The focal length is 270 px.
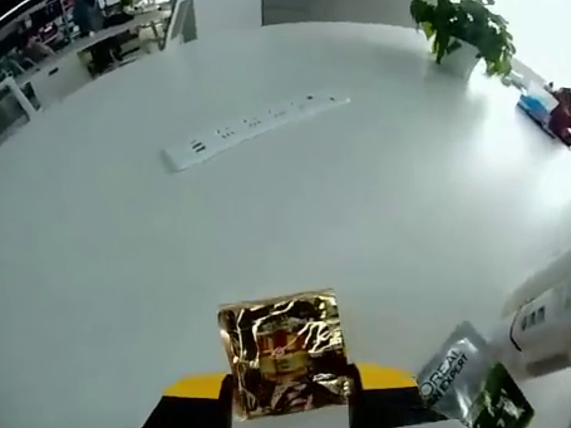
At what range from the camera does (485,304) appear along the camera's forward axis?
19.4 cm

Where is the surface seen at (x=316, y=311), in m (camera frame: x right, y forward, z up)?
(0.015, 0.123, -0.048)

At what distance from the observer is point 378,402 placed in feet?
0.20

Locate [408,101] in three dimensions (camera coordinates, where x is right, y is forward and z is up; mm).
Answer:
(226, 426, 216)

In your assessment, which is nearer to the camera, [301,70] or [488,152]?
[488,152]

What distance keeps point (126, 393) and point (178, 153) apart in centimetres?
27.0

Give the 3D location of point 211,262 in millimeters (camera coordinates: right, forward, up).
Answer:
(-64, 219, -41)

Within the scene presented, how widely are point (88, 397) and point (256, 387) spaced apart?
17.1cm

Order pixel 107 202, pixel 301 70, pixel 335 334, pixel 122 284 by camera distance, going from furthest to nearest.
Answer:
pixel 301 70, pixel 107 202, pixel 122 284, pixel 335 334

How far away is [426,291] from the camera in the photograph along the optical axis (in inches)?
8.06

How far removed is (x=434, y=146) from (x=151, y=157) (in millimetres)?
392

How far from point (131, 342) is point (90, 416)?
0.275ft

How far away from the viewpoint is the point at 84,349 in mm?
160

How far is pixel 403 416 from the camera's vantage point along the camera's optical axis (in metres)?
0.05

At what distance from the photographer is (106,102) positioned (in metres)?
0.43

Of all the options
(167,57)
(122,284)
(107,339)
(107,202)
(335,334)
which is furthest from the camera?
(167,57)

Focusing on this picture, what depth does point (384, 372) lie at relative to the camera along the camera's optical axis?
81 mm

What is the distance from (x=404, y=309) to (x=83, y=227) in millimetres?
341

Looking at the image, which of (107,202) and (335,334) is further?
(107,202)

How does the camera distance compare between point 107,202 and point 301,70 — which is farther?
point 301,70

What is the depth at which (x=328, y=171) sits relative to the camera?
29.0 centimetres

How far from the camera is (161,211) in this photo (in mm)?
253

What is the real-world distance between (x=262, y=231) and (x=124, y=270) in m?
0.14
